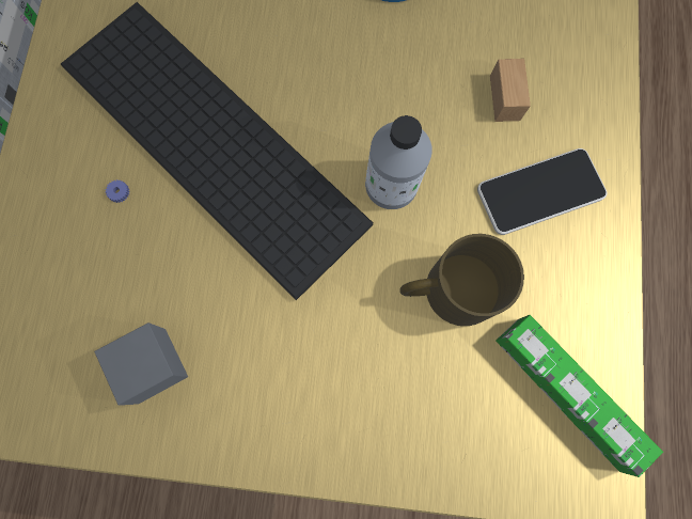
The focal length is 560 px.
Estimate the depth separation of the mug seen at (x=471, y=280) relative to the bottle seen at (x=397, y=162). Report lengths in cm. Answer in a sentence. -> Relative to the bottle seen at (x=397, y=162), the mug seen at (x=471, y=280) is further back by 8.9 cm.
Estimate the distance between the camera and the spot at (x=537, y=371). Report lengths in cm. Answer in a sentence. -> In camera coordinates, the spot at (x=537, y=371) has a depth of 59.7 cm.
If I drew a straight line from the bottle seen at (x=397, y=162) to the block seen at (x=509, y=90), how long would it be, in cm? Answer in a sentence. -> The segment joining the bottle seen at (x=397, y=162) and the block seen at (x=509, y=90) has a length of 21.0 cm.
